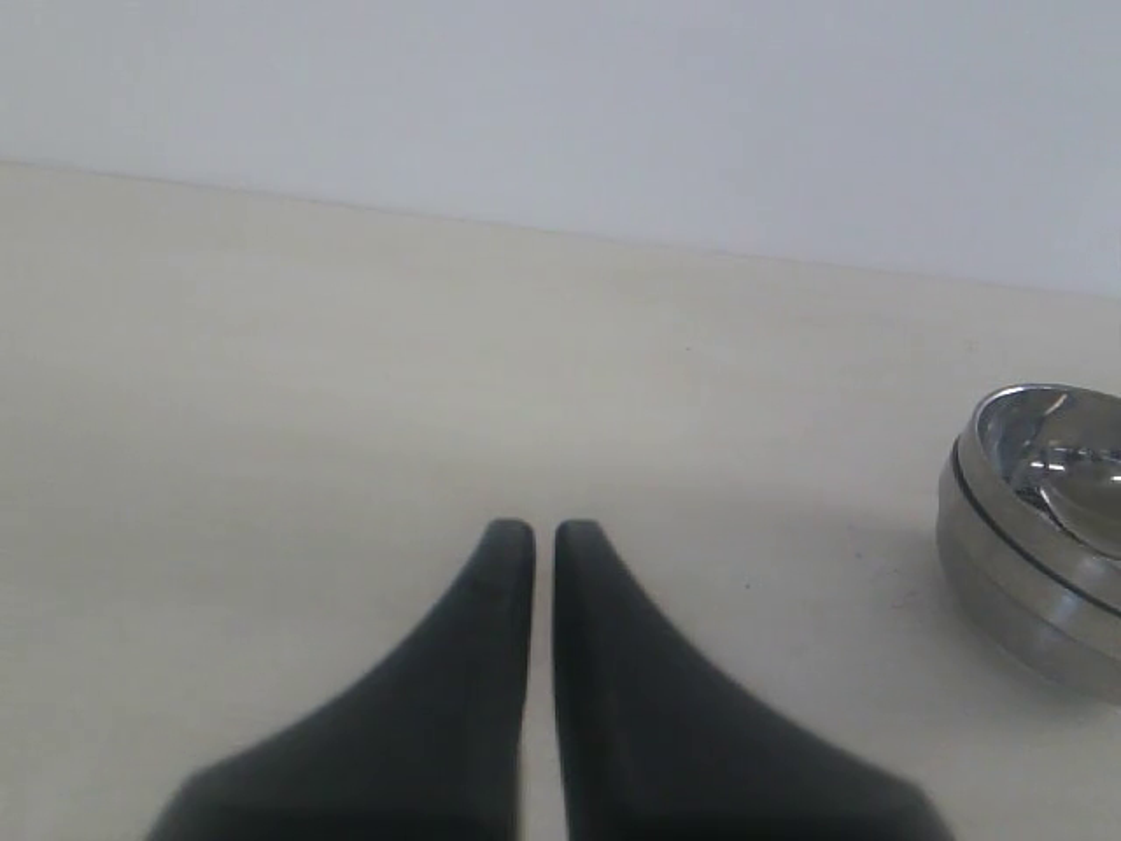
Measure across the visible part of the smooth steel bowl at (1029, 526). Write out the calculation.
True size ≈ 11.9 cm
Edge pixels: (1029, 386), (1029, 664)
Apparent size = 664 − 386 = 278 px
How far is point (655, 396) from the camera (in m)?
0.500
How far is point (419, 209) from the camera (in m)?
0.684
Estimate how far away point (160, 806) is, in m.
0.269
